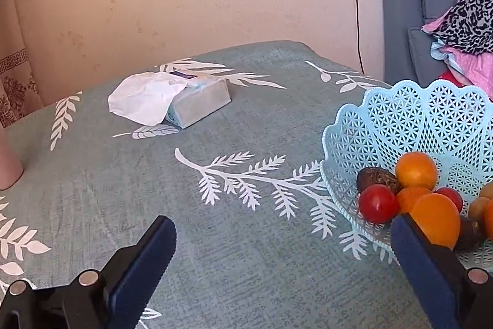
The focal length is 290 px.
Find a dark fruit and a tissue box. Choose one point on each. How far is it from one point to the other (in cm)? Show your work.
Dark fruit: pixel (369, 175), depth ≈ 22.3 cm
Tissue box: pixel (206, 93), depth ≈ 38.3 cm
Difference across the image ≈ 19.7 cm
Depth difference = 38.3 - 22.3 = 16.0 cm
Distance = √(difference across the image² + depth difference²) = √(19.7² + 16.0²) = 25.4 cm
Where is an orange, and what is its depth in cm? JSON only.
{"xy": [434, 213], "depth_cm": 15.1}
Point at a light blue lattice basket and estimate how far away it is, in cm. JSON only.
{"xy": [478, 142], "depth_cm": 24.7}
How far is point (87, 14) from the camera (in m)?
0.82
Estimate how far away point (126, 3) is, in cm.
87.8
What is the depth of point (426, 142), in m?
0.28
